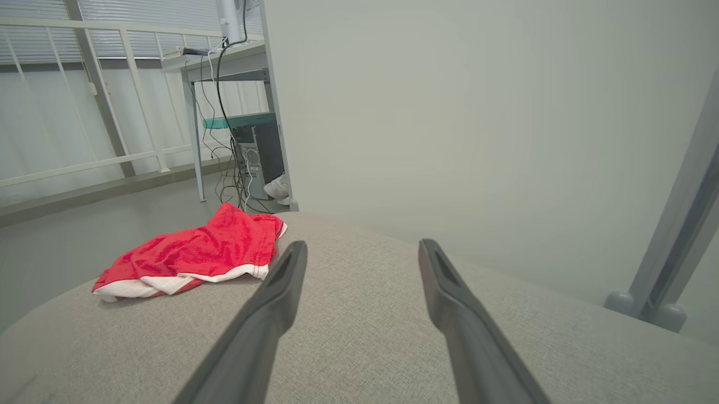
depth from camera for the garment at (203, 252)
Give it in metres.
0.369m, roughly.
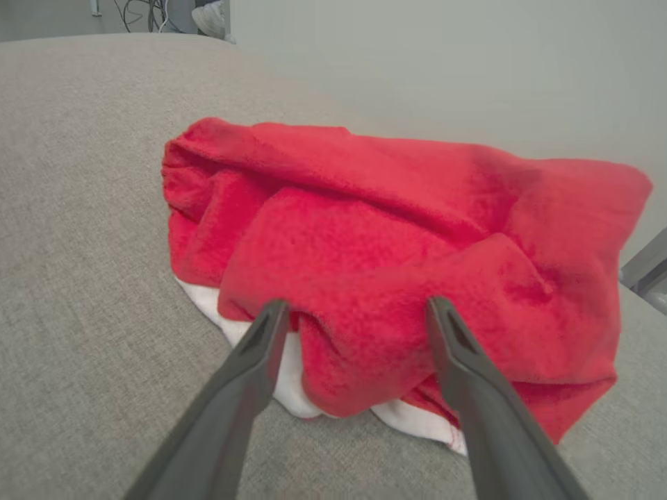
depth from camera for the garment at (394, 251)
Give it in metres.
0.129m, roughly.
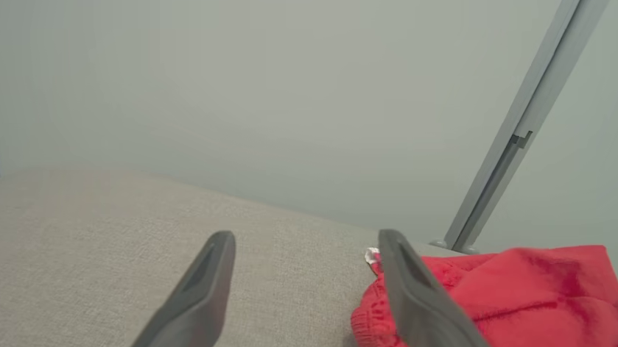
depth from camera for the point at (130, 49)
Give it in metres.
0.644m, roughly.
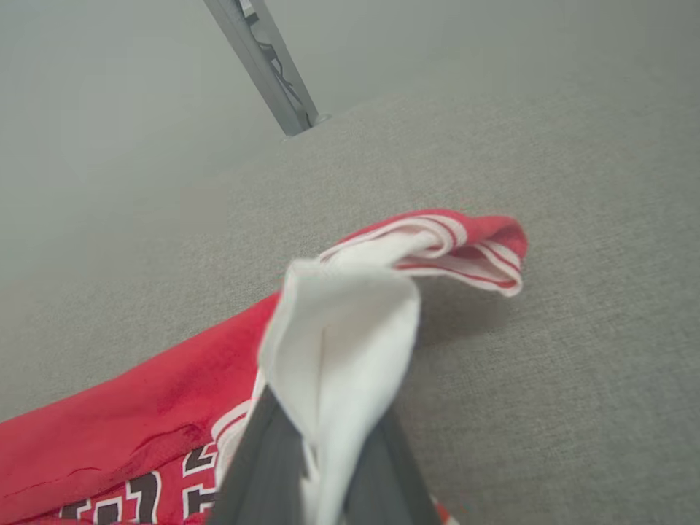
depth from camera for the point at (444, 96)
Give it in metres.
0.295m, roughly.
